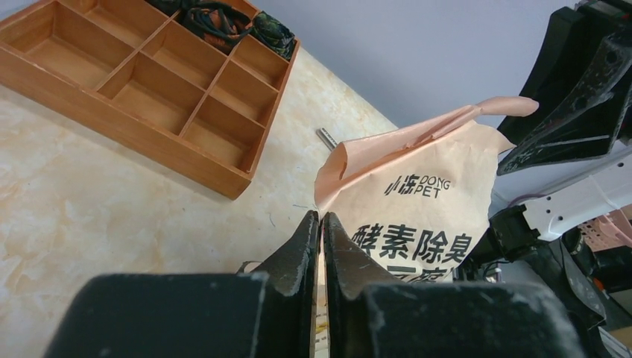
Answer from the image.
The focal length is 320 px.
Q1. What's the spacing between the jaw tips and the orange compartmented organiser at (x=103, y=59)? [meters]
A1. Around 0.367 m

